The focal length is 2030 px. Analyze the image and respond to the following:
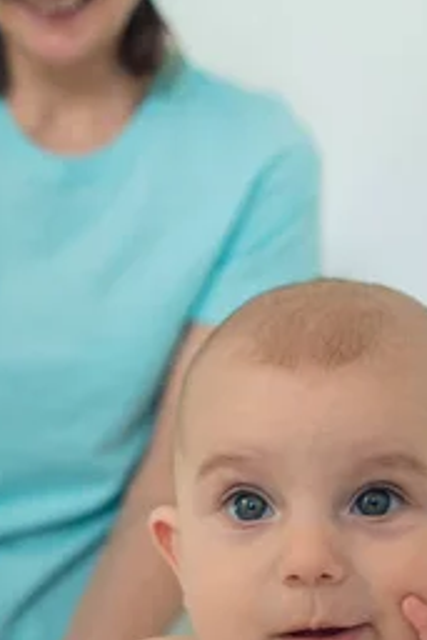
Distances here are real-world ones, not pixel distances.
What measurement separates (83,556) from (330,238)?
0.51 meters

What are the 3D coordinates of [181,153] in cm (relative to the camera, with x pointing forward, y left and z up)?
(171, 3, 14)

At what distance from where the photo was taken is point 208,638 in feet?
3.16

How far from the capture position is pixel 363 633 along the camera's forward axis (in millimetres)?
937

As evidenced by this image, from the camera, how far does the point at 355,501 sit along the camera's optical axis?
95 cm

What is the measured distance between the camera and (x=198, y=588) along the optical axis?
968 mm

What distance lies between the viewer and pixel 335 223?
2044mm

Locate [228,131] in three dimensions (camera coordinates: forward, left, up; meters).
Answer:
(1.71, -0.01, 0.16)

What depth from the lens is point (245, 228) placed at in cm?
166

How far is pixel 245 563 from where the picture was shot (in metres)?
0.94

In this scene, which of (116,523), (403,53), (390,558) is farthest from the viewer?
(403,53)

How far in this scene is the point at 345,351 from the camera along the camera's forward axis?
0.96 meters

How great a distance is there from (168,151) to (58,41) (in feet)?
0.44

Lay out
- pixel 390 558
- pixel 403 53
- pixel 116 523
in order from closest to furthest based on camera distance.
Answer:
pixel 390 558, pixel 116 523, pixel 403 53

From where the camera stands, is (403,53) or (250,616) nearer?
(250,616)

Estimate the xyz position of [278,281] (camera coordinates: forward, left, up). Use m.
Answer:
(1.64, -0.05, 0.03)

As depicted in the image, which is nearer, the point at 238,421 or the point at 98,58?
the point at 238,421

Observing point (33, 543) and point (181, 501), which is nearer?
point (181, 501)

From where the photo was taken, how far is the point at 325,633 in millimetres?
943

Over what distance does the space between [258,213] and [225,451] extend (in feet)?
2.37

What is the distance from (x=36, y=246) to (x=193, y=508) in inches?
30.8

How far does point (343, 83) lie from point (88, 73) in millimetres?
396

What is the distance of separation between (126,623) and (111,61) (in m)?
0.51
